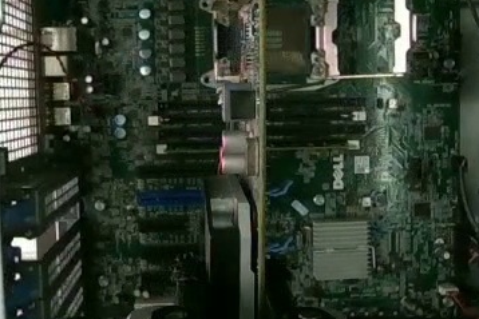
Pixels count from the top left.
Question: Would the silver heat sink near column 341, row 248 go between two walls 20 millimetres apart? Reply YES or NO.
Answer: NO

